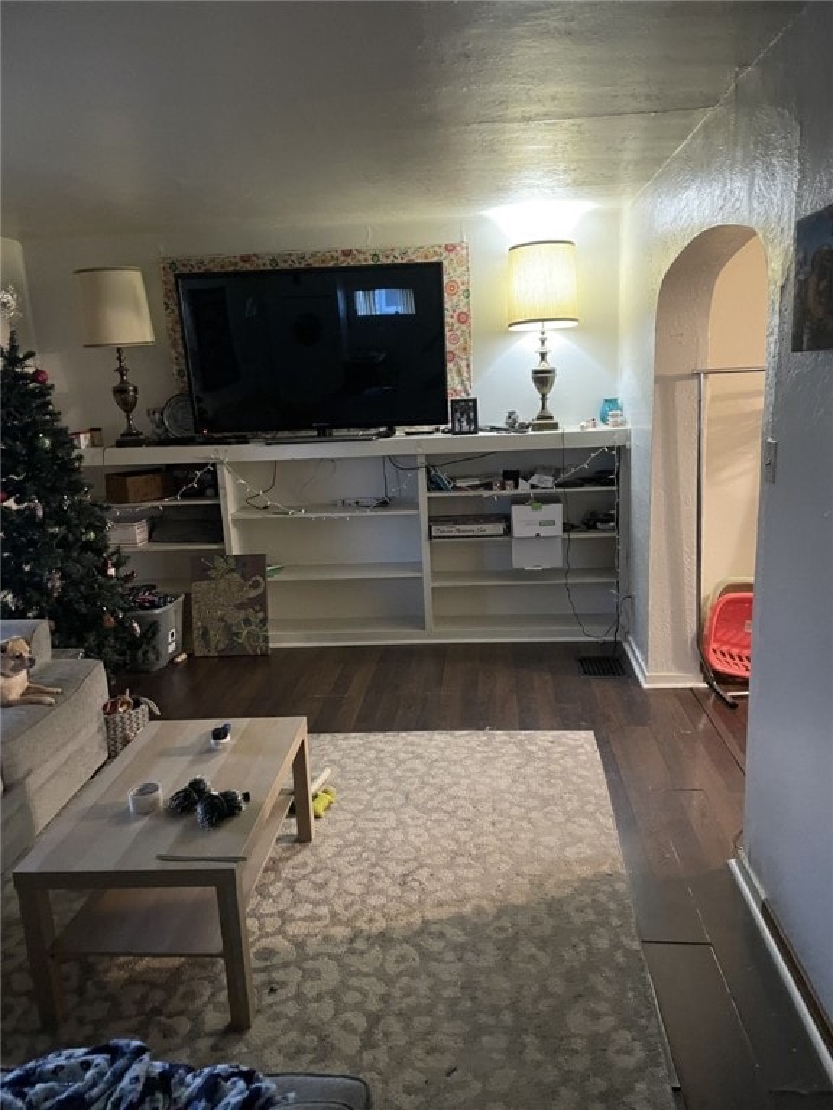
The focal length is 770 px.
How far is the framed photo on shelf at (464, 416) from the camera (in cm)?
391.0
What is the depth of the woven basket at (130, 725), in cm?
298.4
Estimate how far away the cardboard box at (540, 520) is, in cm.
389.6
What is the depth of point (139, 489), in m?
4.059
